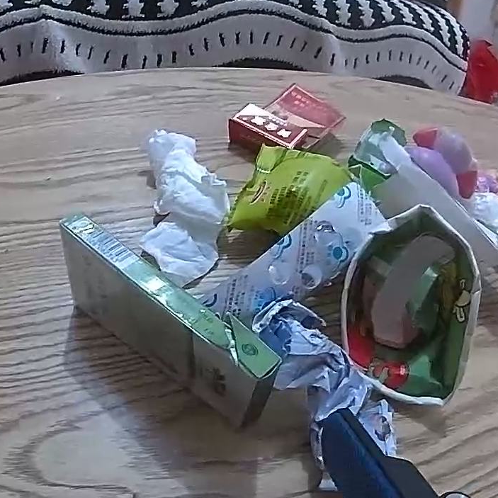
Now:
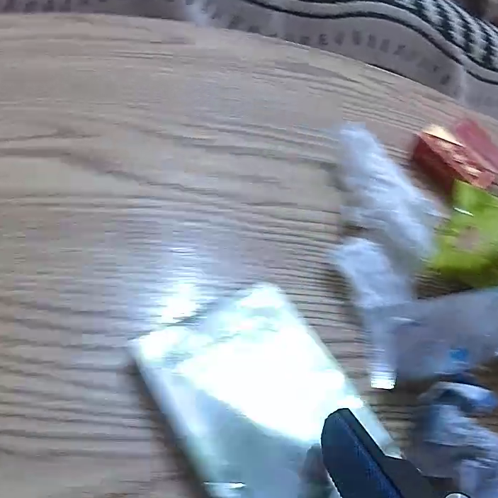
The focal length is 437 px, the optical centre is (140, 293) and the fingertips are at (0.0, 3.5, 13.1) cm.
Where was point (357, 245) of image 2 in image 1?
[157, 228]
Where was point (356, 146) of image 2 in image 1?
[160, 149]
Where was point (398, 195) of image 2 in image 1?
[183, 180]
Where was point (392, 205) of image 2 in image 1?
[178, 189]
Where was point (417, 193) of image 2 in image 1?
[208, 172]
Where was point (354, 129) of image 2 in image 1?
[161, 135]
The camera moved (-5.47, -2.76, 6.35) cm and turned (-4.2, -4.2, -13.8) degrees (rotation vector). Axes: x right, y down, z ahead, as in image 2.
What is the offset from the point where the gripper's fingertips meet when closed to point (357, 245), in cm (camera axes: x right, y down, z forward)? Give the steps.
In image 1: (157, 228)
Lens distortion: too large to triangulate
Depth by eye: about 17.0 cm
Right of the camera: about 9.3 cm
Down from the camera: about -2.1 cm
Offset = (right, down, depth) - fingertips = (9.3, -2.1, 17.0) - (0.0, 3.5, 13.1) = (9.3, -5.6, 3.9) cm
Between the fingers? no
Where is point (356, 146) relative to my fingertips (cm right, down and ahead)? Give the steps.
In image 1: (160, 149)
Lens distortion: too large to triangulate
Depth by eye: about 19.6 cm
Right of the camera: about 11.1 cm
Down from the camera: about -7.6 cm
Offset = (right, down, depth) - fingertips = (11.1, -7.6, 19.6) - (0.0, 3.5, 13.1) = (11.1, -11.1, 6.5) cm
Between the fingers? no
